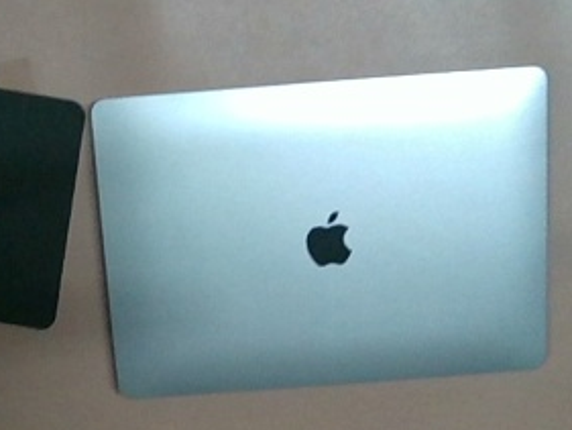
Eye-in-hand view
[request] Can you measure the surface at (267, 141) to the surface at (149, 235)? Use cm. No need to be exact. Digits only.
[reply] 10
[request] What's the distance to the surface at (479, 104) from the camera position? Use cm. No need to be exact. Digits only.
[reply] 55
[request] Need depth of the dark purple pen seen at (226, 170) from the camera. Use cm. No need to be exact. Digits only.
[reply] not in frame
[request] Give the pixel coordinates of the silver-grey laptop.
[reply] (326, 231)
